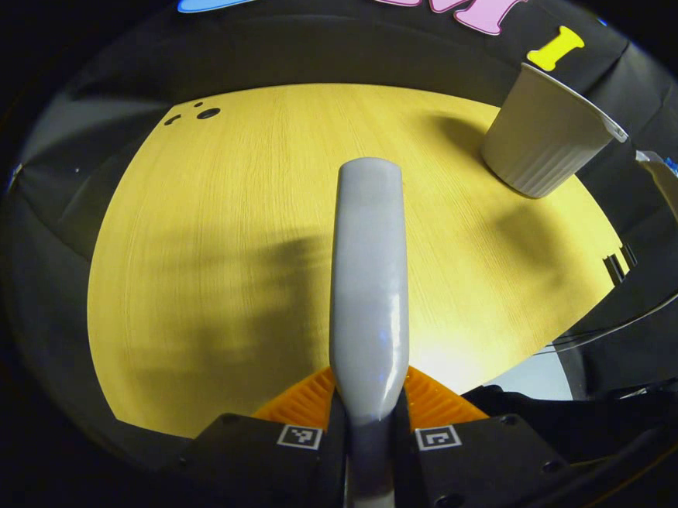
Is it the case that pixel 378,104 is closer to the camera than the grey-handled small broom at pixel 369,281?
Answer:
No
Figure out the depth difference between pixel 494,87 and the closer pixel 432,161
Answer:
Approximately 0.097 m
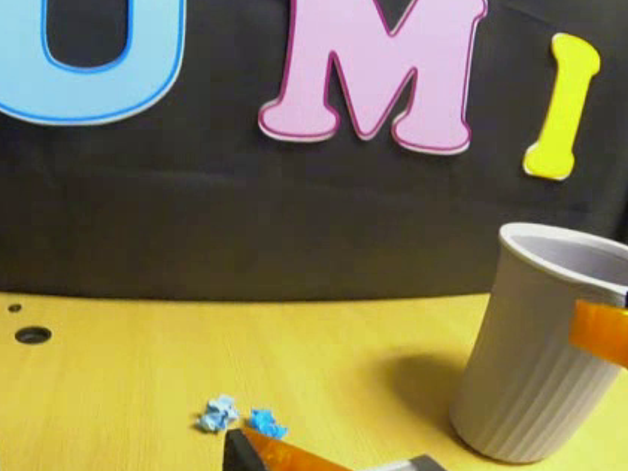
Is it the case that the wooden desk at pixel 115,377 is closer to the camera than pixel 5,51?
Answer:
No
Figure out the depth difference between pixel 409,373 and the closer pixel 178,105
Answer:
Approximately 0.121 m
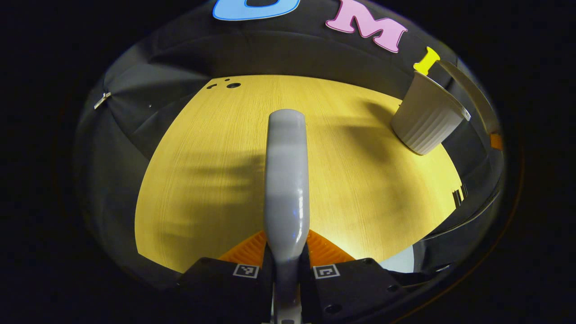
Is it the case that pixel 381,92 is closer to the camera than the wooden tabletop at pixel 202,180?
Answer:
No
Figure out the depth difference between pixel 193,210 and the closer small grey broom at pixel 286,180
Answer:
Approximately 0.075 m
